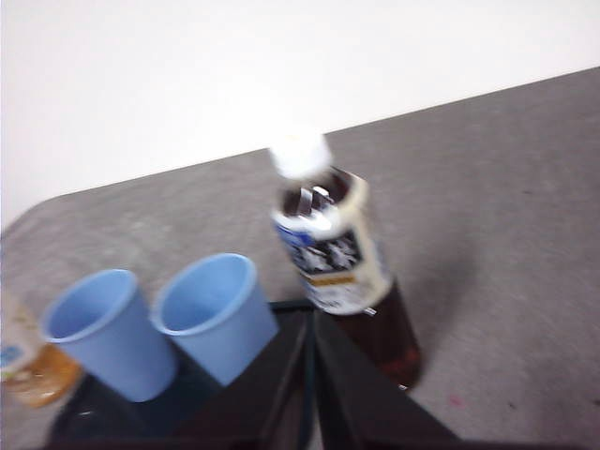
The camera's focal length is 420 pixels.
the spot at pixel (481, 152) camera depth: 22 inches
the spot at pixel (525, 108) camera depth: 24 inches
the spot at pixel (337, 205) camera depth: 9 inches
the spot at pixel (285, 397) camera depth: 3 inches
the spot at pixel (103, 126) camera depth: 34 inches
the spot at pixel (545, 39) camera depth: 24 inches
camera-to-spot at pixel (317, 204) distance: 9 inches
